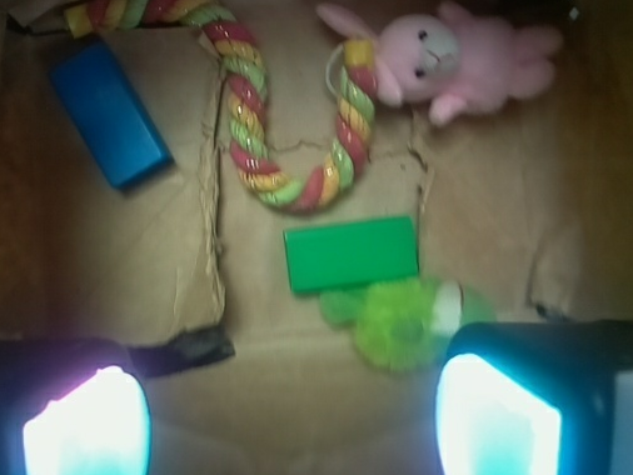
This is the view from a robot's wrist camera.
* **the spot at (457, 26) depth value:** 7.1 inches
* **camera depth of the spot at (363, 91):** 7.3 inches
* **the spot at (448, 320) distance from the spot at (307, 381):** 2.9 inches
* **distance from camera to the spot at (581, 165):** 8.0 inches
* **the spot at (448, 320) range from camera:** 7.2 inches
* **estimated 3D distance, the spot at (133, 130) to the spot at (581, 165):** 8.5 inches
